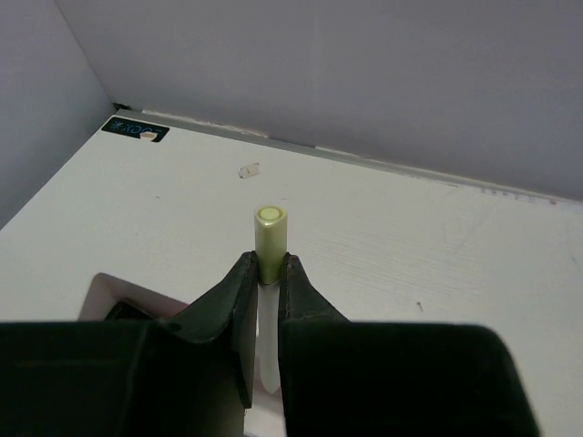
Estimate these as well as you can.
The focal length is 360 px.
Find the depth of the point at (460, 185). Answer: 44.5cm
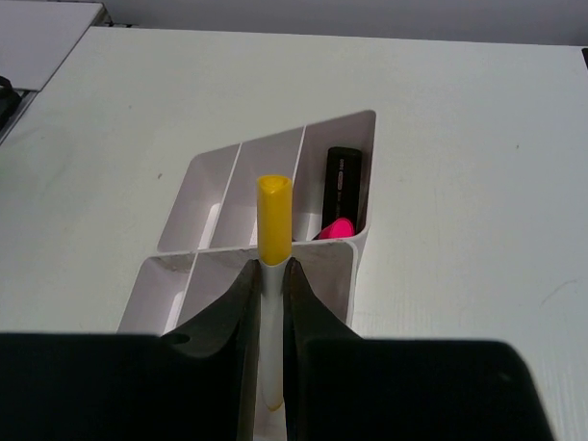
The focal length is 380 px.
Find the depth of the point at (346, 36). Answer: 54.4cm
